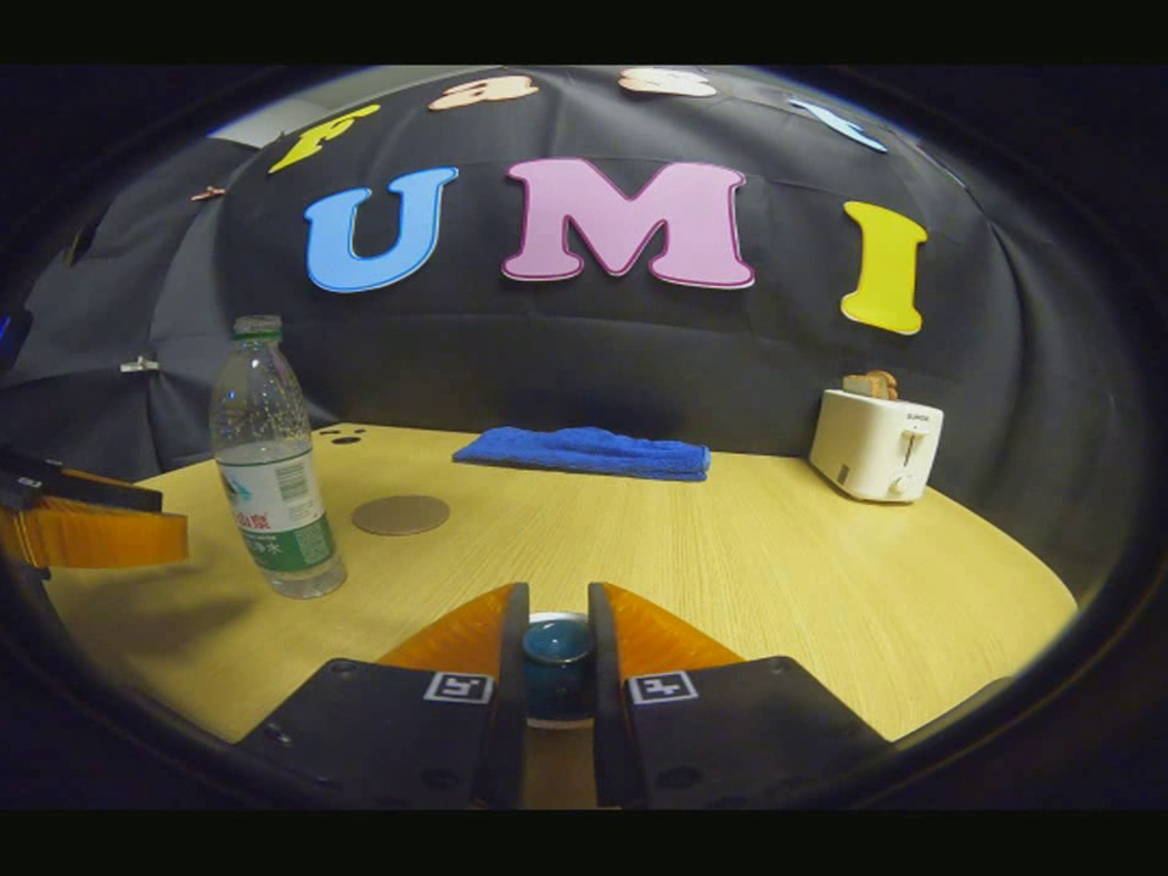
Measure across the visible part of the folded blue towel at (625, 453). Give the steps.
Actual size: about 37.3 cm
Opposite edges: (471, 441), (711, 460)
Size in the image = sqrt((711 - 471)^2 + (460 - 441)^2) = 241 px
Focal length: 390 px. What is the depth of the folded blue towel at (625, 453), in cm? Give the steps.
Distance from the camera = focal length * actual size / size in the image = 390 * 37.3 / 241 = 60.4 cm
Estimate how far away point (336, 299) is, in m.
0.636
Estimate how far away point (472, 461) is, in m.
0.586
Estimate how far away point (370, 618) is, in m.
0.220
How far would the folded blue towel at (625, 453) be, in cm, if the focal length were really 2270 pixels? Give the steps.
Distance from the camera = focal length * actual size / size in the image = 2270 * 37.3 / 241 = 351.3 cm
